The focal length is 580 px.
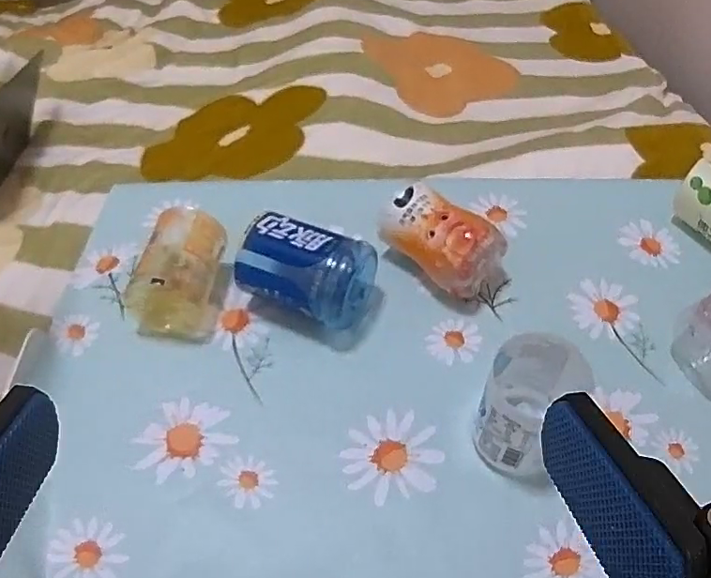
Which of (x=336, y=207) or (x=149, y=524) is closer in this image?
(x=149, y=524)

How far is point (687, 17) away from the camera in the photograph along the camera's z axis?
1.03 m

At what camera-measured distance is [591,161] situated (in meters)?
0.69

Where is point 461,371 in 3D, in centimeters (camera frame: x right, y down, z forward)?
(7.4, 5.8, 39.6)

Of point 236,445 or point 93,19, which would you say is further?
point 93,19

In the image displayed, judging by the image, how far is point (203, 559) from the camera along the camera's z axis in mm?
308

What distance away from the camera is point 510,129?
87.5cm

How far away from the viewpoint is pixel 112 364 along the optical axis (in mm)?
396

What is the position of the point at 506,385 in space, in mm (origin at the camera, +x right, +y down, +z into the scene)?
(85, 55, 316)

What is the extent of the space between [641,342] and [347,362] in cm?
22.6

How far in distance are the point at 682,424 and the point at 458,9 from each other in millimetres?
1093

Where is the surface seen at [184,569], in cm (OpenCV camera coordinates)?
(-9.6, 16.8, 30.2)

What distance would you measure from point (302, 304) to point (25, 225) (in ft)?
1.94

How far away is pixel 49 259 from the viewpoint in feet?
2.36

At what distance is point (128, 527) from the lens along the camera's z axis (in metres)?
0.32

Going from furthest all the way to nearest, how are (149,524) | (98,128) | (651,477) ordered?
(98,128)
(149,524)
(651,477)

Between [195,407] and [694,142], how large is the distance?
70.9 centimetres

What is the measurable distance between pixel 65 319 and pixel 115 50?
34.04 inches

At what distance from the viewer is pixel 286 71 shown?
37.80 inches

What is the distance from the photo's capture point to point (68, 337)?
408mm

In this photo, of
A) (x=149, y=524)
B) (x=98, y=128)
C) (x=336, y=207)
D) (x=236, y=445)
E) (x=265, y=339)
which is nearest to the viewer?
(x=149, y=524)

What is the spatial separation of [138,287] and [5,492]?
1.008 feet

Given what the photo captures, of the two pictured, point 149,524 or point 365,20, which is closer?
point 149,524
